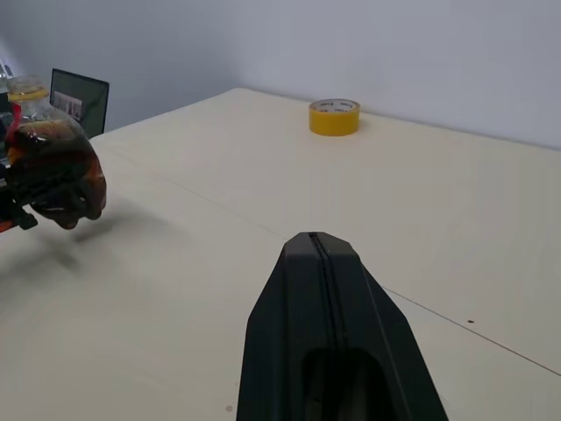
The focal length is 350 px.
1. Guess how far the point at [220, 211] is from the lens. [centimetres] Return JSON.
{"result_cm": 39.8}
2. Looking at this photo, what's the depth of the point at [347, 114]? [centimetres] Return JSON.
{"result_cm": 54.3}
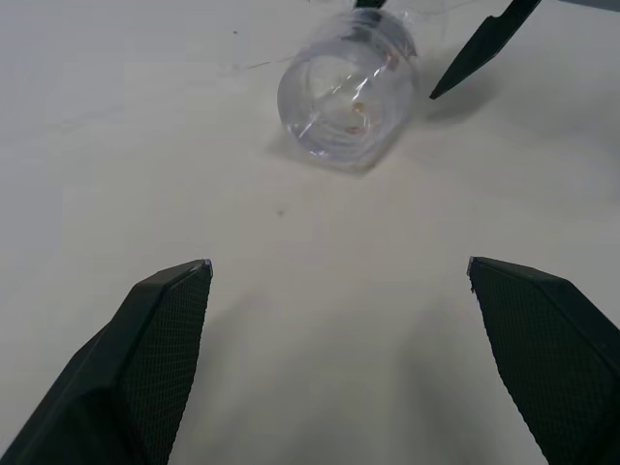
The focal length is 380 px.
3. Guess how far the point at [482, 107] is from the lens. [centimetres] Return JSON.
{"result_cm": 26.7}
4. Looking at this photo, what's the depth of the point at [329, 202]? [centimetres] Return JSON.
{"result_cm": 19.6}
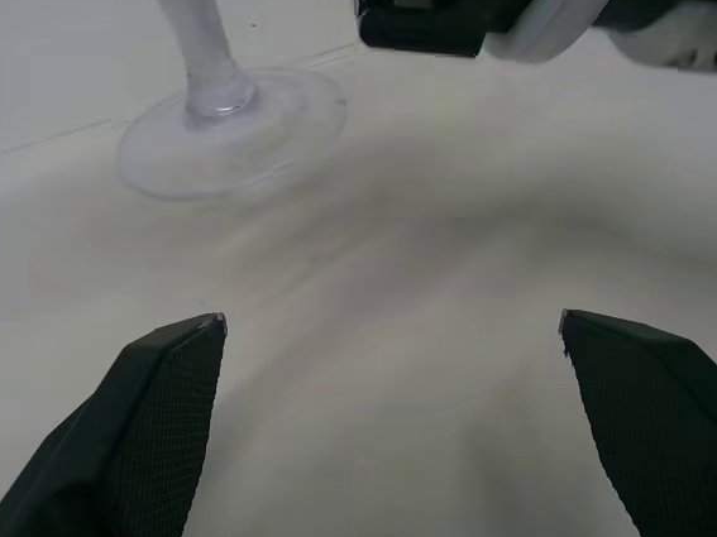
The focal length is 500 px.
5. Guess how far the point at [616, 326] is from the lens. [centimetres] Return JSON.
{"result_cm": 8.8}
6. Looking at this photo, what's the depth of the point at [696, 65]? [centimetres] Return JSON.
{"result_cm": 14.2}
